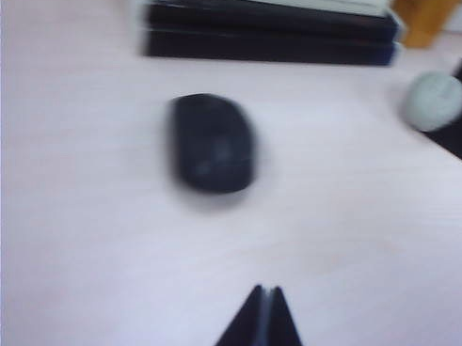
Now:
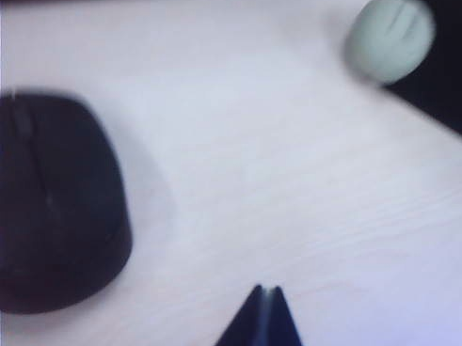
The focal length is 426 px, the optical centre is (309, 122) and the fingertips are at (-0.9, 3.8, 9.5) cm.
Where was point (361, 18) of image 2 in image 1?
[412, 85]
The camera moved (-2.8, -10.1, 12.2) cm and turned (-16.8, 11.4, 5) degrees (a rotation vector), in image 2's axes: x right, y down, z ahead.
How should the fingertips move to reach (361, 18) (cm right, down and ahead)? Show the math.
Same point in image 1: (412, 85)
Lens distortion: small
Corrected for the turn = (412, 85) rotated by (16.8, -11.4, -5) degrees = (320, -51)
Shift in y = -51 - 18 = -69 px
Pixels from centre = -51 - 122 = -173 px
Depth = (focal length * move down - pixels from centre * move ahead) / shift = (426 * (-10.1) - (-173) * 12.2) / (-69) = (-4302.6 - (-2110.6)) / (-69) = -2192 / (-69) = 31.8 cm
Right of the camera = (x - centre x) * depth / focal length = (361 - 309) * 31.8 / 426 = 3.9 cm
Down from the camera = (y - centre y) * depth / focal length = (18 - 122) * 31.8 / 426 = -7.8 cm
Offset = (right, down, depth) - fingertips = (3.9, -7.8, 31.8) - (-0.9, 3.8, 9.5) = (4.8, -11.6, 22.3) cm
If I closed now, would that point be between the fingertips? no
